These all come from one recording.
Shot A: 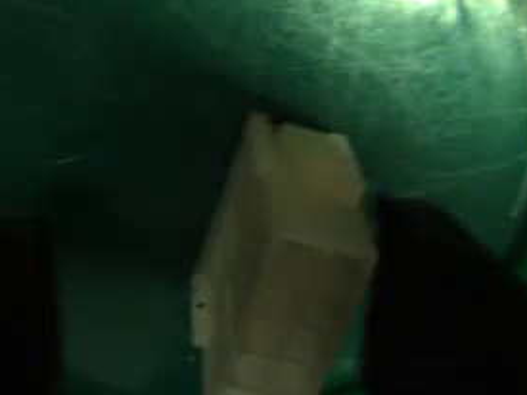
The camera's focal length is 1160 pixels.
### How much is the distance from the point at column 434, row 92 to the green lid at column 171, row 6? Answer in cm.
3.3 centimetres.

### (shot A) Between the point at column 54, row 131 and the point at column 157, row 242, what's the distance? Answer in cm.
2.0 centimetres.

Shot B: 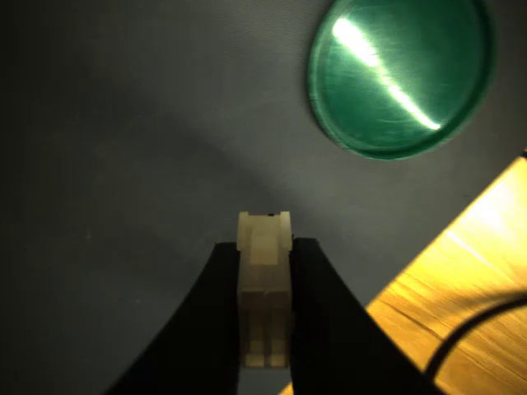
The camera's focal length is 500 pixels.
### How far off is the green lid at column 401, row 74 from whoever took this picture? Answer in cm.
19.6 centimetres.

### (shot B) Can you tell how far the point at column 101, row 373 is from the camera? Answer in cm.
24.9 centimetres.

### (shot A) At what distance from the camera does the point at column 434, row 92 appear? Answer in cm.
13.8 centimetres.

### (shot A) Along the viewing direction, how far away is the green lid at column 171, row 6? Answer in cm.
13.0 centimetres.

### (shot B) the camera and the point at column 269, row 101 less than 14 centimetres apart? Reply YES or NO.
NO.

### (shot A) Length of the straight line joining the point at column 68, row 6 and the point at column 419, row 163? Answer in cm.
4.7 centimetres.

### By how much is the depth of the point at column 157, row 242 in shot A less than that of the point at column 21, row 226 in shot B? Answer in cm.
6.9 centimetres.

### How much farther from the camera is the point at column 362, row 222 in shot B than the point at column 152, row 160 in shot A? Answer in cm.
8.0 centimetres.

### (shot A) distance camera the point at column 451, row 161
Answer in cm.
14.3 centimetres.

